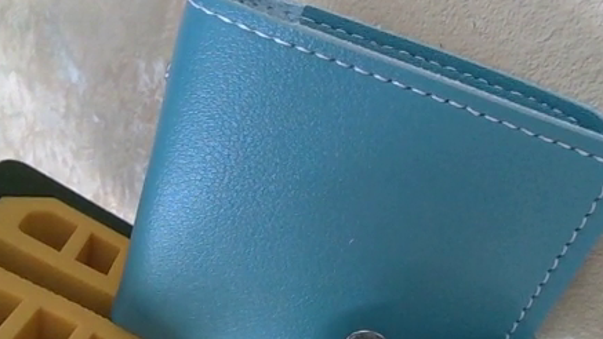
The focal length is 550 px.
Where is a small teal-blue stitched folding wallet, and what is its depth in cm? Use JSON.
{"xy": [349, 179], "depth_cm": 8.6}
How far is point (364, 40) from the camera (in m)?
0.097
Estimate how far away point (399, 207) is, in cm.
8.7
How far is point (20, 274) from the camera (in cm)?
11.1
